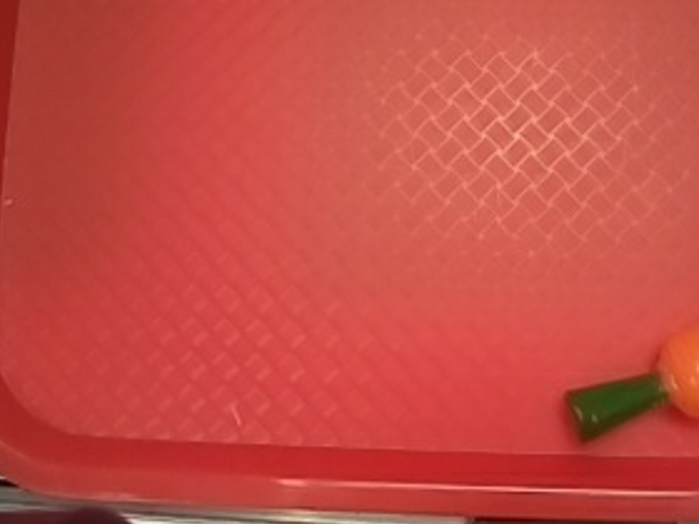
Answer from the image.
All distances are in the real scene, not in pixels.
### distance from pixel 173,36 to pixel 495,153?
Roughly 4.9 inches.

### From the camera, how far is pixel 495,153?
11.3 inches.

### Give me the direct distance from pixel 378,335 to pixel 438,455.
It comes to 1.8 inches.

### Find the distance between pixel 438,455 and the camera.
Pixel 438,455 sits about 11.0 inches away.

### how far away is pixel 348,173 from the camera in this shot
It's 11.6 inches away.

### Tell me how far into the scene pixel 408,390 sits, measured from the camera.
About 11.2 inches.

